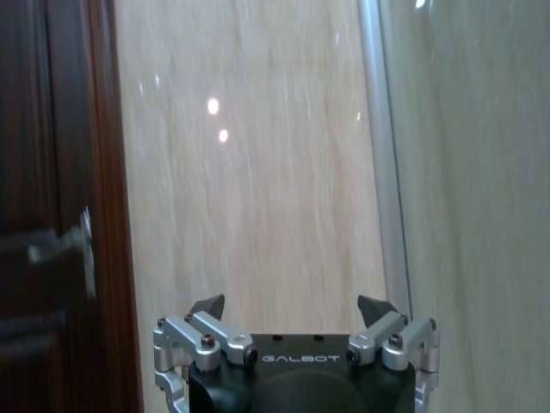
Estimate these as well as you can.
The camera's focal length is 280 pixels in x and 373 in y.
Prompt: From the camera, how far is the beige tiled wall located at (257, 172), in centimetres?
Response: Looks like 69.5 centimetres.

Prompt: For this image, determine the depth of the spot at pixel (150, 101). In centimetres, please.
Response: That's 69.6 centimetres.

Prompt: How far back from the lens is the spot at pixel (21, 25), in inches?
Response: Roughly 27.1 inches.

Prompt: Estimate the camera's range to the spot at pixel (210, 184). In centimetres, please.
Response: The camera is 68.7 centimetres from the spot at pixel (210, 184).

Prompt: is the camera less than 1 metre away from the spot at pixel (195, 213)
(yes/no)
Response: Yes.

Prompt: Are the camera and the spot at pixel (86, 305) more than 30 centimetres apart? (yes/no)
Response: Yes.

